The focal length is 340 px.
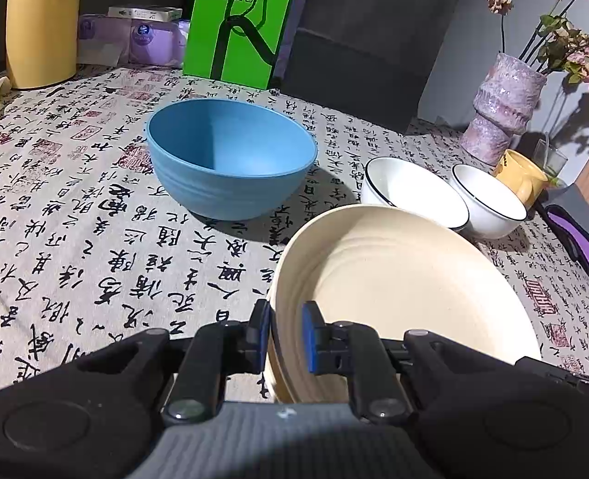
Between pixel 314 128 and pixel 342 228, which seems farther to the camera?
pixel 314 128

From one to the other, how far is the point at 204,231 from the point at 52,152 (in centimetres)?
22.5

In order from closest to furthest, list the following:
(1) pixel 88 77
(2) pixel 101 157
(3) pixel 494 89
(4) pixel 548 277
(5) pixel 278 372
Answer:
(5) pixel 278 372
(2) pixel 101 157
(4) pixel 548 277
(1) pixel 88 77
(3) pixel 494 89

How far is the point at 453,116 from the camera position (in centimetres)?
148.7

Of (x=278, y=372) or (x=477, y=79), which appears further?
(x=477, y=79)

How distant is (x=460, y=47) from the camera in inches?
57.99

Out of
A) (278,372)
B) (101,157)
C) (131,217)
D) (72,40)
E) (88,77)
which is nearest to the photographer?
(278,372)

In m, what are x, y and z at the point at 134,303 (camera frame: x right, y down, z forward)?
(-0.112, 0.046, 0.220)

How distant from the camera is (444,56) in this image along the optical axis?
1.646 meters

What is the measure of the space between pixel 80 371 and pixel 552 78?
130.2cm

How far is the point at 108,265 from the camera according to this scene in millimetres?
236

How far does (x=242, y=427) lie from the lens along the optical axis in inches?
2.26

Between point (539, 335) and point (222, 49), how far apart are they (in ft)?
2.226

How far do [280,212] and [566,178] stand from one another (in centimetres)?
92.0

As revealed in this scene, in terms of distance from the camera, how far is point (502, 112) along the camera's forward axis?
0.595m

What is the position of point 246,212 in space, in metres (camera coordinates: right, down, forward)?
(-0.039, -0.022, 0.275)

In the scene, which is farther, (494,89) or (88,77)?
(494,89)

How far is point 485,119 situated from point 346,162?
1.373ft

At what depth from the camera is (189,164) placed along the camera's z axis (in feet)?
0.757

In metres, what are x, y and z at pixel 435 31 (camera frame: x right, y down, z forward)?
(0.256, -0.371, 0.498)

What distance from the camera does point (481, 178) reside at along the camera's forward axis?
17.18 inches

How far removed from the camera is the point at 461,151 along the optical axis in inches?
26.50
